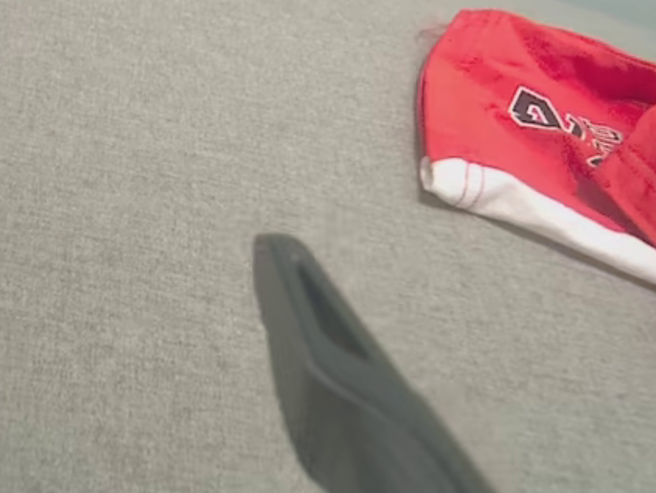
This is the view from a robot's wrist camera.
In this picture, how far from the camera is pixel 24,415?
0.170 meters or so.
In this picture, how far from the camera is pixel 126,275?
0.206 meters or so.
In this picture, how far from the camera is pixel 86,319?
0.192 meters or so.
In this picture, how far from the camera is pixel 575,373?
0.258 meters or so.
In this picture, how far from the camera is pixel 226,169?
0.251 meters or so.
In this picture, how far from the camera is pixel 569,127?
0.353 meters or so.
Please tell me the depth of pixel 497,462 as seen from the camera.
I'd estimate 0.225 meters.
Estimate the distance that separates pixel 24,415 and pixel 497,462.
Roughly 0.127 meters.
